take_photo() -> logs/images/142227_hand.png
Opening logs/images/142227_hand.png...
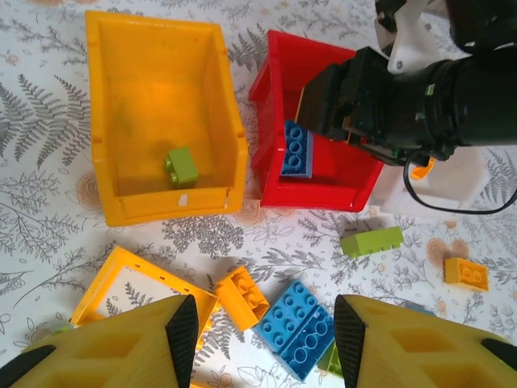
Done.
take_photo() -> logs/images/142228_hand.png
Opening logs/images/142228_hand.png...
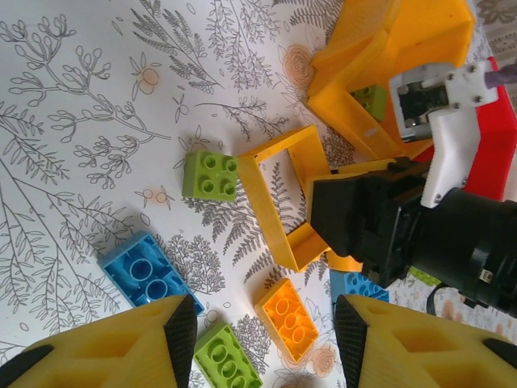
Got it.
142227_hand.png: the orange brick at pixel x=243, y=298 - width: 3.6 centimeters.
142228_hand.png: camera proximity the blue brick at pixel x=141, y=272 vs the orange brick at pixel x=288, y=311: The blue brick.
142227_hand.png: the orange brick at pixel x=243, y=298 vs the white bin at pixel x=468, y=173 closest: The orange brick.
